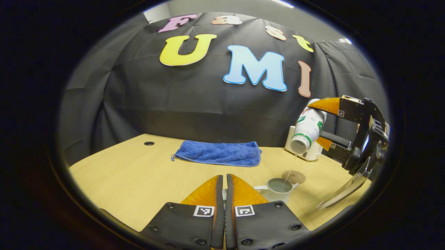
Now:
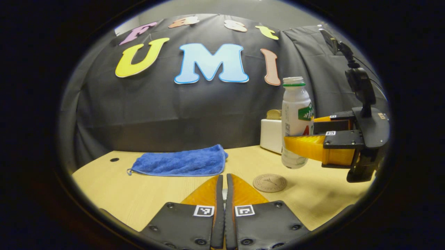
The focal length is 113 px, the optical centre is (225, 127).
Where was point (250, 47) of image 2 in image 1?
[289, 58]
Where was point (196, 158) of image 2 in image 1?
[238, 151]
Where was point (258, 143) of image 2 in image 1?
[284, 146]
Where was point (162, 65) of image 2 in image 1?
[210, 61]
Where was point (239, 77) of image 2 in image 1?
[279, 86]
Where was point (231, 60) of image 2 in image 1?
[274, 69]
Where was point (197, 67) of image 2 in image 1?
[244, 70]
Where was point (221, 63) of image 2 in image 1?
[266, 70]
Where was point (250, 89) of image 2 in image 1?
[286, 97]
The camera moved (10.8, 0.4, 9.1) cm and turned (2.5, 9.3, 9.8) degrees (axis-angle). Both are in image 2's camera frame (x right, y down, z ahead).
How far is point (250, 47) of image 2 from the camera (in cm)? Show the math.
In image 1: (289, 58)
Lens distortion: too large to triangulate
Depth ≈ 58.9 cm
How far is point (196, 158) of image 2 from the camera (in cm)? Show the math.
In image 1: (238, 151)
Lens distortion: too large to triangulate
Depth ≈ 40.0 cm
